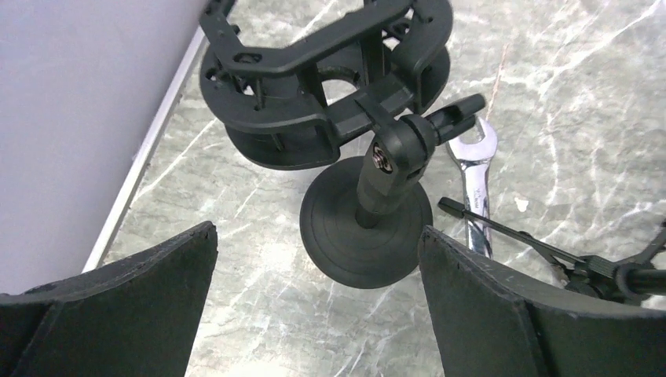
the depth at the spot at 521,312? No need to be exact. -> Roughly 3 inches.
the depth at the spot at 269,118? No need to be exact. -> Roughly 5 inches.
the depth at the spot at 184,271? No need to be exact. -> Roughly 4 inches.
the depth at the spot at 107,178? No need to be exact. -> Roughly 12 inches.
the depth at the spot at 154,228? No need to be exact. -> Roughly 12 inches.
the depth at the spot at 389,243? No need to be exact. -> Roughly 11 inches.
